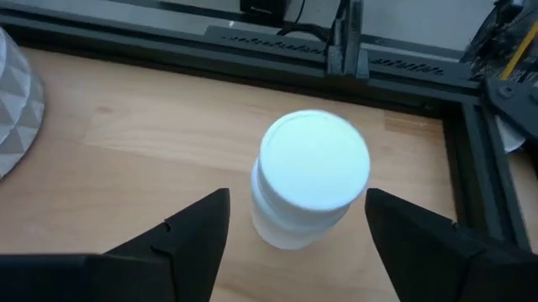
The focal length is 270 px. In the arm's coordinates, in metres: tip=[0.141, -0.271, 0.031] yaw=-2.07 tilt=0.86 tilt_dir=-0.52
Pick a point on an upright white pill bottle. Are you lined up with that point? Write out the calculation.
Upright white pill bottle: at (310, 178)
Where the gripper would land, going straight down: (296, 198)
Error right in the picture: about 0.000 m
Error up in the picture: about -0.004 m
Picture right, in the arm's axes = (cos(yaw), sin(yaw)) = (cos(-2.07), sin(-2.07)) = (-0.479, -0.878)
Picture up, in the arm's axes = (-sin(yaw), cos(yaw)) = (0.878, -0.479)
Move = error right * picture right + error up * picture up = 0.000 * (-0.479, -0.878) + (-0.004) * (0.878, -0.479) = (-0.004, 0.002) m
Target = tip + move = (0.141, -0.271) + (-0.004, 0.002) = (0.137, -0.269) m
Distance to move = sqrt((-0.004)^2 + 0.002^2) = 0.004 m
Lined up (within 0.02 m)? 0.004 < 0.02, so yes
